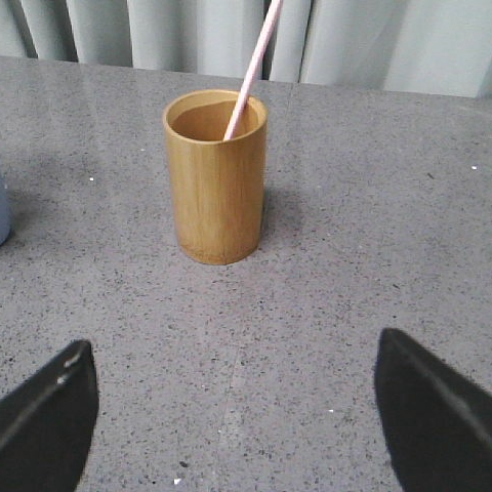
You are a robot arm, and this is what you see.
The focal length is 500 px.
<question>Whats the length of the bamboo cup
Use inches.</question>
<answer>close to 5.8 in</answer>
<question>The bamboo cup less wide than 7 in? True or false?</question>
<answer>true</answer>
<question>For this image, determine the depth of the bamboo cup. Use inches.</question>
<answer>Depth: 14.7 in.</answer>
